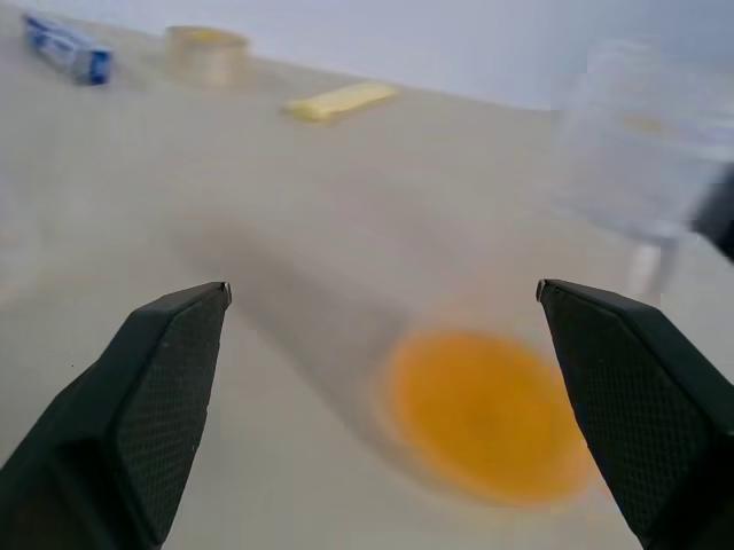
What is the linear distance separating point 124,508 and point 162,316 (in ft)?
0.091

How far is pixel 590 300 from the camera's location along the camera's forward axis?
0.083 metres

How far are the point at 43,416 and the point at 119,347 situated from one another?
0.013m

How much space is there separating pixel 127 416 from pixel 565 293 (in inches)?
3.18

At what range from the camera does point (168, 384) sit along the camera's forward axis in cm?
6.8

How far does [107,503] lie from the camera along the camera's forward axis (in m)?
0.058

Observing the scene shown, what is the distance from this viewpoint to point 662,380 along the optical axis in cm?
6.3

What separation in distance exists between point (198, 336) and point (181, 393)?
0.013 metres

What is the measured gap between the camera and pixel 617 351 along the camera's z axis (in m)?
0.072

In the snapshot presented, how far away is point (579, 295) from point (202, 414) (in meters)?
0.075

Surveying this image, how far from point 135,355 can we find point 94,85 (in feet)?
1.766

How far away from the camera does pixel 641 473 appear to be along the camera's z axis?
6.6cm

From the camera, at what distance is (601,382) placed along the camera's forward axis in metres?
0.077

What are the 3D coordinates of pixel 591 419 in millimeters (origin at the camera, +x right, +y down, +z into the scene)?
(41, 26, 79)

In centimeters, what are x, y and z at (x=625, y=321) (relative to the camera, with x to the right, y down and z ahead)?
(4.3, 0.8, 7.2)

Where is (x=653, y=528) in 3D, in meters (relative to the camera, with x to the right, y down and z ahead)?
(0.042, 0.037, 0.064)

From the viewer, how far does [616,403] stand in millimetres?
72

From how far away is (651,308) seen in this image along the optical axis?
0.076 metres
